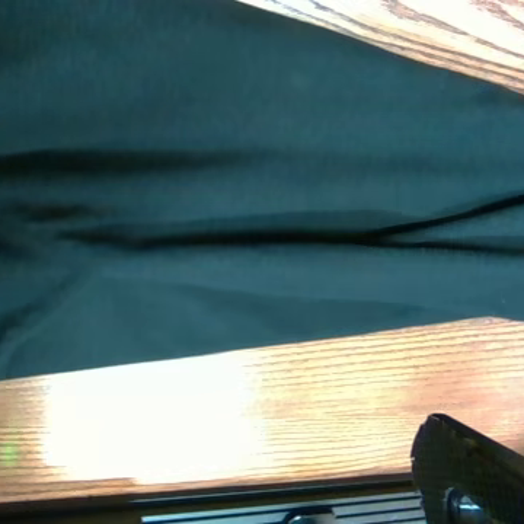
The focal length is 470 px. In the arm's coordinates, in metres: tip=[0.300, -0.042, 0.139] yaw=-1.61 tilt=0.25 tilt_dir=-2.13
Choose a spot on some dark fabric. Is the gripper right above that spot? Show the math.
Dark fabric: pixel (57, 187)
Where the gripper would land: (123, 162)
Offset right in the picture ≈ -0.032 m
Offset up in the picture ≈ -0.009 m
Picture right, in the arm's axes = (cos(yaw), sin(yaw)) = (cos(-1.61), sin(-1.61)) = (-0.039, -0.999)
Picture up, in the arm's axes = (-sin(yaw), cos(yaw)) = (0.999, -0.039)
Move = offset right × picture right + offset up × picture up = -0.032 × (-0.039, -0.999) + (-0.009) × (0.999, -0.039) = (-0.008, 0.032) m
Target = tip + move = (0.300, -0.042) + (-0.008, 0.032) = (0.292, -0.010) m
Distance to move = √((-0.008)² + 0.032²) = 0.033 m
Lined up (within 0.02 m)? 0.033 ≥ 0.02, so no
